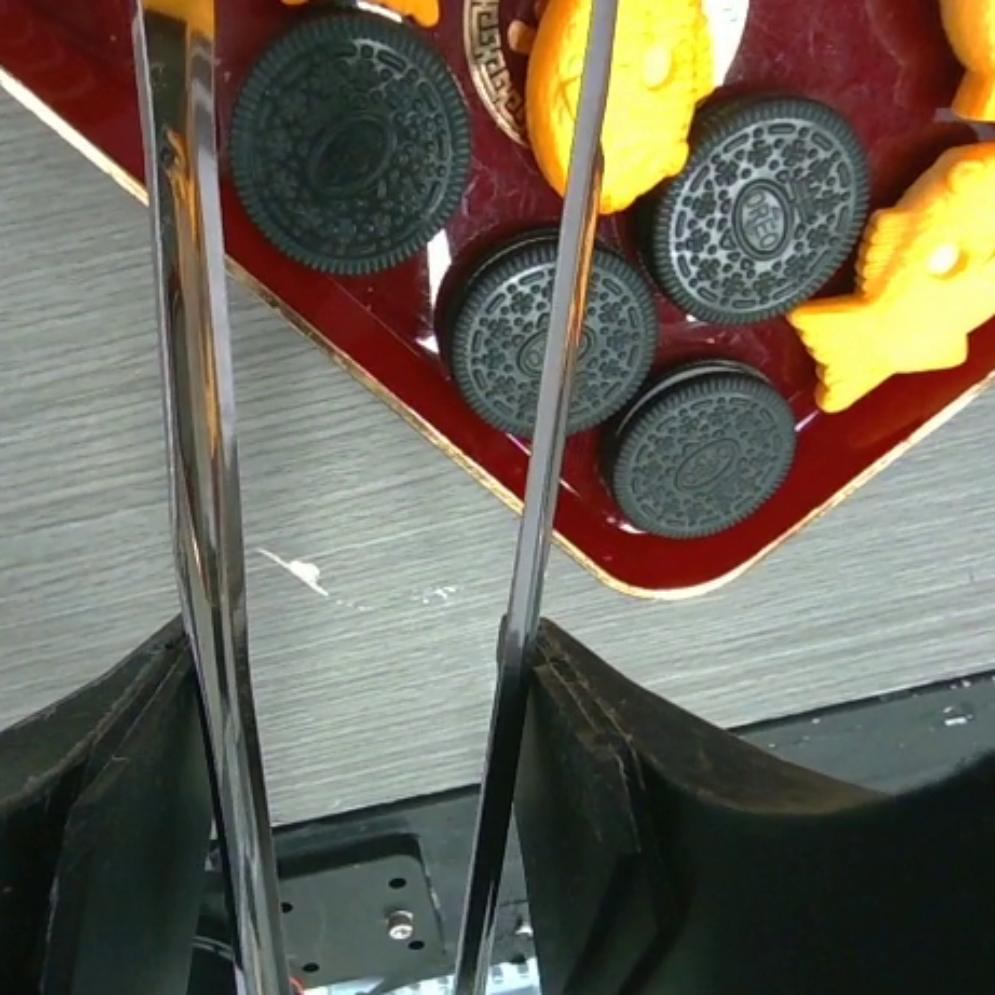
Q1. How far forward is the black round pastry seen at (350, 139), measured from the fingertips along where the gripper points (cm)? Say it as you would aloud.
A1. Seven centimetres

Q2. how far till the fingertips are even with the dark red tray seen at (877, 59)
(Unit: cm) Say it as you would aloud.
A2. Ten centimetres

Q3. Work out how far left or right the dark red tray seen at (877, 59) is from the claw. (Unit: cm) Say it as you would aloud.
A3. Ten centimetres right

